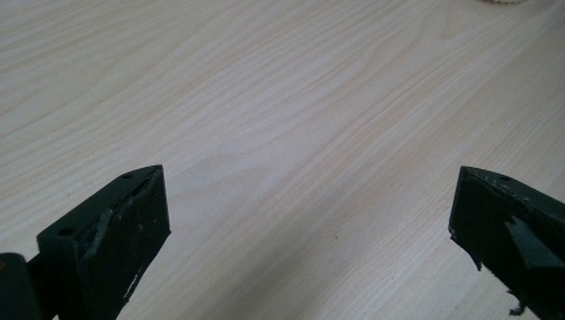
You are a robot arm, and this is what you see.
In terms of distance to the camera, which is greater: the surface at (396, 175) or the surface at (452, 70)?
The surface at (452, 70).

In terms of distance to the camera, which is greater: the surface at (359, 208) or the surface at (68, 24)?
The surface at (68, 24).

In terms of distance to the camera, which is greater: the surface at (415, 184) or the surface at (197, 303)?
The surface at (415, 184).

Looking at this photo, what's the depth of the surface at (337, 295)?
6.3in.

